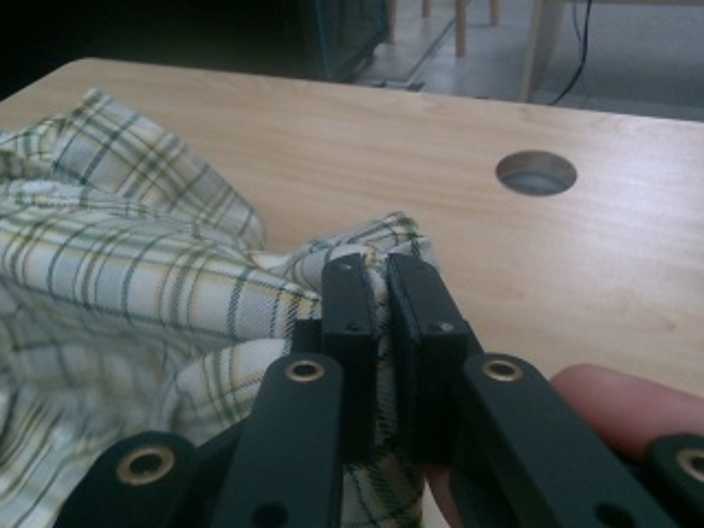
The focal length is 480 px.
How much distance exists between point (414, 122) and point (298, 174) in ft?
0.337

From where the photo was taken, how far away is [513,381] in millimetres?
70

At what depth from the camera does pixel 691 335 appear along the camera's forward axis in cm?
22.1

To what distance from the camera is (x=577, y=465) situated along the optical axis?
0.054 m

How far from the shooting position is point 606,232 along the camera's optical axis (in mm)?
270

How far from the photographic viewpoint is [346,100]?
0.411m

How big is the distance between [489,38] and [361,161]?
1.759 metres

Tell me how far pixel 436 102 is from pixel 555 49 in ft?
4.980

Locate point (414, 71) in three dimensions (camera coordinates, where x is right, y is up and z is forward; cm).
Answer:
(22.3, 68.9, 171.6)

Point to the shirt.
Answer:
(71, 273)

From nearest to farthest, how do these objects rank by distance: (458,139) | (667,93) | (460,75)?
(458,139), (667,93), (460,75)

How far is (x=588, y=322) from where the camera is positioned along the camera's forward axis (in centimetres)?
23.3

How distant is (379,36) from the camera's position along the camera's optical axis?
5.922 ft

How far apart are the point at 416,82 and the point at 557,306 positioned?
5.147 ft

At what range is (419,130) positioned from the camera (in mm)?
364

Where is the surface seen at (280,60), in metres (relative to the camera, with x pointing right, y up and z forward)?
(-0.196, 0.557, 1.300)

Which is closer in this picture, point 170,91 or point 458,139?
point 458,139

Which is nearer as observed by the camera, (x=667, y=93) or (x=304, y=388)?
(x=304, y=388)
